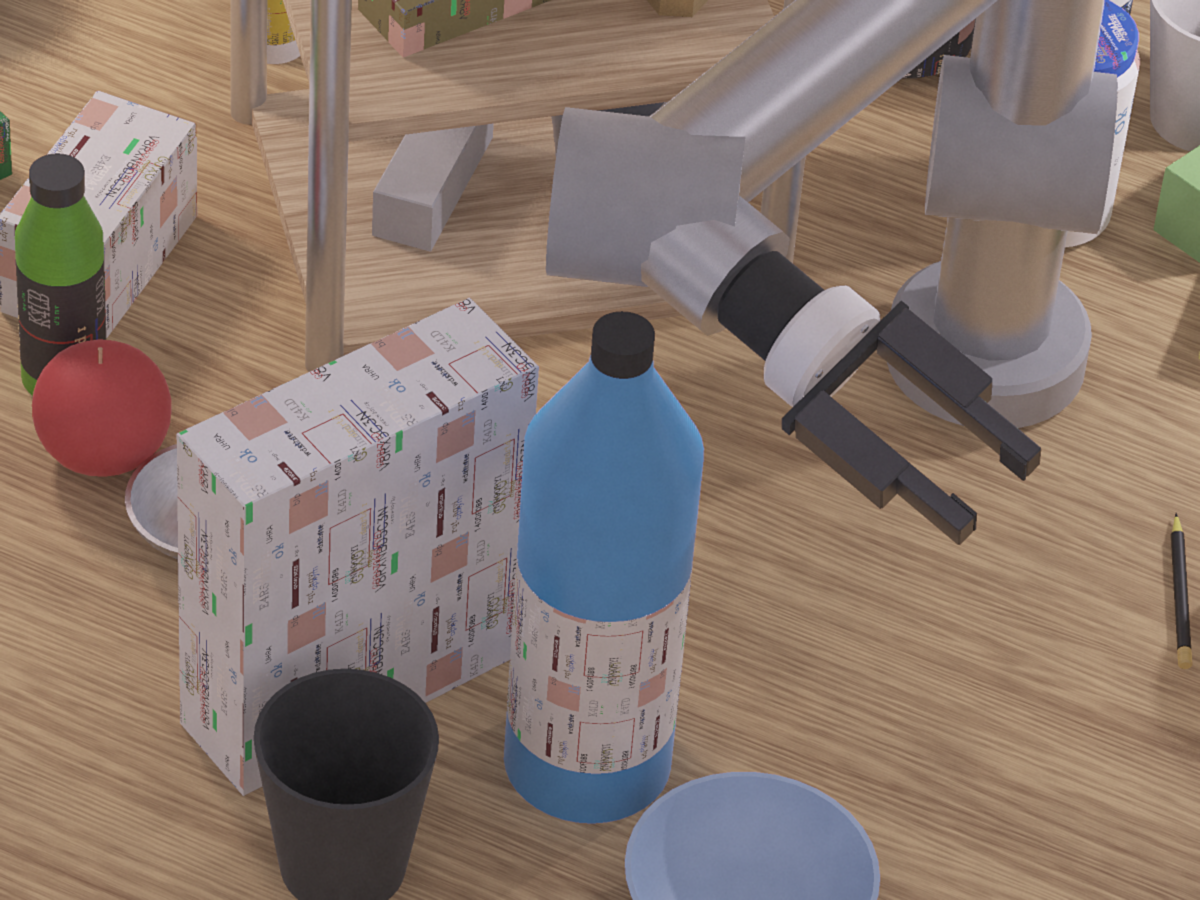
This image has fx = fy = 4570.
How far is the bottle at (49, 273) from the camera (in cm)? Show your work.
Physical size ≈ 4.8 cm
Edge pixels: (16, 275), (104, 272)
Apparent size = √((104 - 16)² + (275 - 272)²) = 88 px
Depth = focal length · physical size / apparent size = 4570 · 4.8 / 88 = 249.3 cm
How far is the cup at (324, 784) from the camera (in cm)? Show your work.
Physical size ≈ 8.2 cm
Edge pixels: (262, 784), (428, 784)
Apparent size = 428 - 262 = 166 px
Depth = focal length · physical size / apparent size = 4570 · 8.2 / 166 = 225.7 cm
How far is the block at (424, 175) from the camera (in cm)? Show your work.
Physical size ≈ 4.6 cm
Edge pixels: (392, 158), (460, 194)
Apparent size = √((460 - 392)² + (194 - 158)²) = 77 px
Depth = focal length · physical size / apparent size = 4570 · 4.6 / 77 = 273.0 cm
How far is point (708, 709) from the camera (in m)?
2.424
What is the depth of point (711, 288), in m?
2.321
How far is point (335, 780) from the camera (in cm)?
233.8
